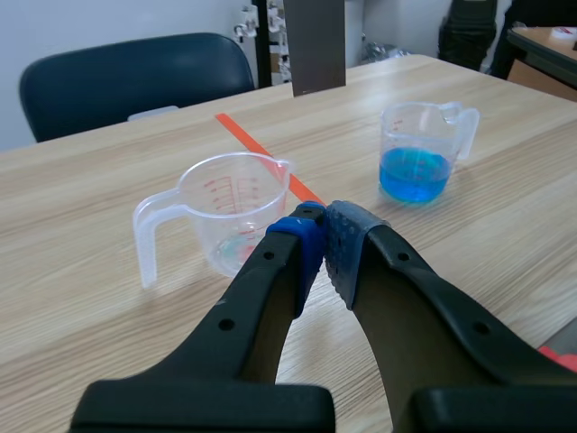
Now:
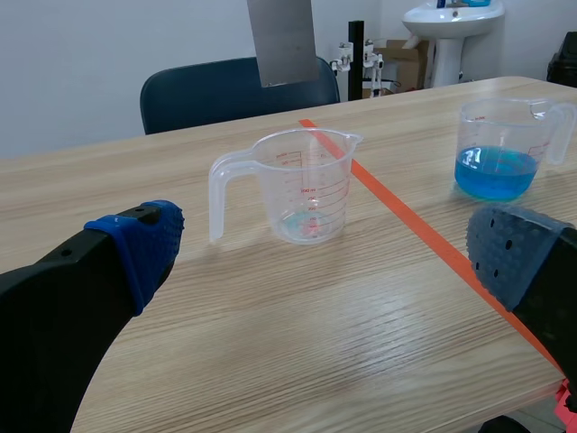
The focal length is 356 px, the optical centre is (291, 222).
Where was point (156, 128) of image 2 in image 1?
[49, 133]
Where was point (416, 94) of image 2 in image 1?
hidden
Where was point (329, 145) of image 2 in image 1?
[259, 170]
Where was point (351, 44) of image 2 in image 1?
[254, 8]
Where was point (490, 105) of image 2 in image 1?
[407, 110]
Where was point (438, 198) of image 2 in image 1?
[366, 205]
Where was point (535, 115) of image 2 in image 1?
[447, 119]
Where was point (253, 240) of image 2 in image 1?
[191, 276]
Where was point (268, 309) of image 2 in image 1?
hidden
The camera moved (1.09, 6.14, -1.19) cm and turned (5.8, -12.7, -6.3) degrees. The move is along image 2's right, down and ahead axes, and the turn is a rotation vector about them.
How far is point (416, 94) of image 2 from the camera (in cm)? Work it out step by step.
In image 1: hidden, so can't triangulate
Estimated depth ≈ 74.6 cm
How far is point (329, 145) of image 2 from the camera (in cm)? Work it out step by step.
In image 1: (259, 170)
Lens distortion: small
Corrected for the turn = (259, 170) rotated by (-5.8, 12.7, 6.3) degrees = (342, 207)
Disparity in y = 207 − 145 = 62 px
Pixels from centre = 207 − 222 = -15 px
Depth = (focal length × move down − pixels from centre × move ahead) ÷ disparity = (356 × 6.14 − (-15) × (-1.19)) ÷ 62 = (2185.84 − 17.85) ÷ 62 = 2167.99 ÷ 62 = 35.0 cm
